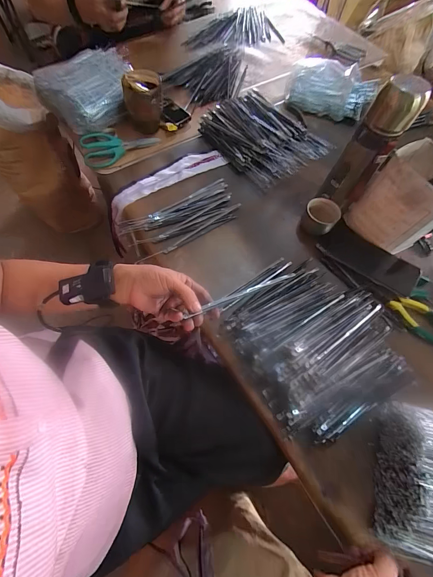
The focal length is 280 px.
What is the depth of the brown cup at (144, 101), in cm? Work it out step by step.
Opposite edges: (140, 69), (146, 134)
Physical span across the line of sight ≈ 15.3 cm
Span in pixels = √((146 − 140)² + (134 − 69)²) = 65 px
Distance = focal length × physical span ÷ span in pixels = 280 × 15.3 ÷ 65 = 65.9 cm
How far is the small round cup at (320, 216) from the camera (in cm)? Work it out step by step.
Opposite edges: (301, 216), (341, 216)
Physical span across the line of sight ≈ 7.7 cm
Span in pixels = 341 − 301 = 40 px
Distance = focal length × physical span ÷ span in pixels = 280 × 7.7 ÷ 40 = 53.9 cm
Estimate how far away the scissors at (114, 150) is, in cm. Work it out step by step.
Opposite edges: (81, 151), (159, 142)
Physical span across the line of sight ≈ 18.3 cm
Span in pixels = √((159 − 81)² + (151 − 142)²) = 79 px
Distance = focal length × physical span ÷ span in pixels = 280 × 18.3 ÷ 79 = 64.9 cm
